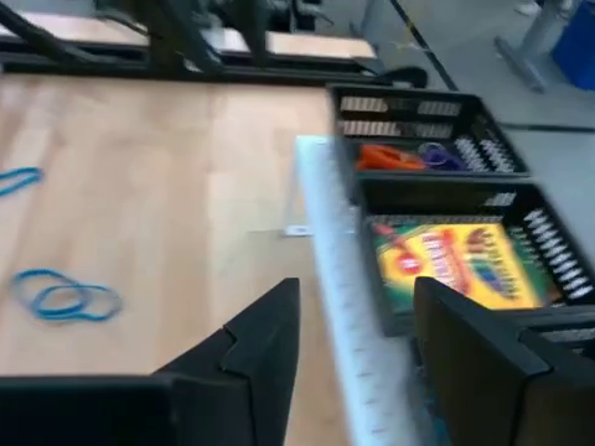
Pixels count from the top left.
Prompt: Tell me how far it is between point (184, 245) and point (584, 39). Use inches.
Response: 130 inches.

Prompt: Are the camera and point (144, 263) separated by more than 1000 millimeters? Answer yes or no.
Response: No.

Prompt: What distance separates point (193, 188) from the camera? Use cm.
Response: 51 centimeters.

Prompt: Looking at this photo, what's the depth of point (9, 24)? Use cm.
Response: 56 centimeters.

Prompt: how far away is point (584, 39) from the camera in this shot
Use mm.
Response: 2642 millimeters.

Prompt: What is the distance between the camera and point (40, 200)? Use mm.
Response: 468 millimeters.

